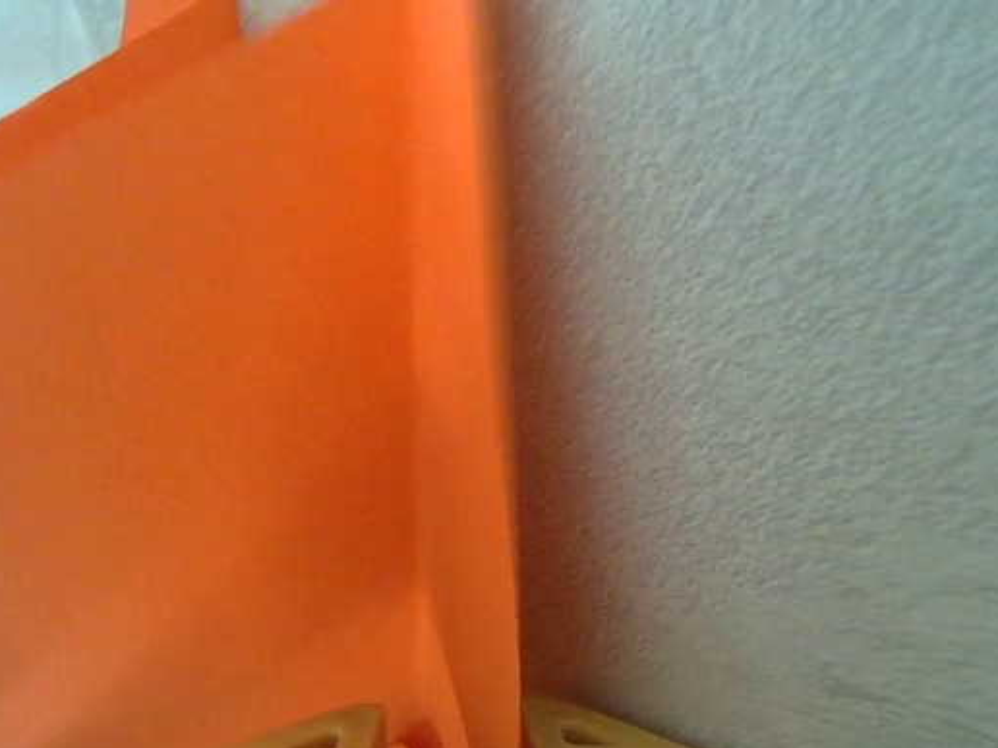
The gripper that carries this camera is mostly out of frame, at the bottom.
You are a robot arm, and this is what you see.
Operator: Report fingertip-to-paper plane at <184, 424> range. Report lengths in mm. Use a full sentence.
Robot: The separation between the fingertips and the paper plane at <184, 424> measures 52 mm.
